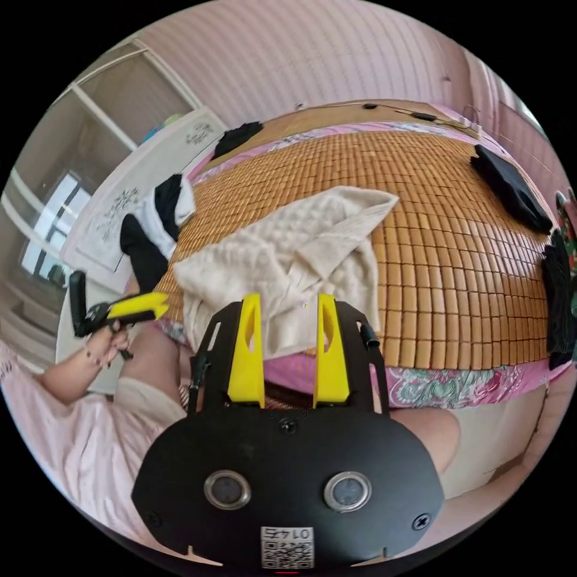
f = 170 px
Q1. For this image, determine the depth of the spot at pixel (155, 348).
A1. Roughly 0.402 m

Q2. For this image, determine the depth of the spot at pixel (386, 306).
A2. Roughly 0.226 m

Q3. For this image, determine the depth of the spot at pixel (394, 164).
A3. Roughly 0.329 m

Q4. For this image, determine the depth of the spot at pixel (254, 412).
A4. Roughly 0.048 m

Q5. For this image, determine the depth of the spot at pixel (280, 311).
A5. Roughly 0.264 m

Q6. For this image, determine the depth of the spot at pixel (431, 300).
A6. Roughly 0.200 m

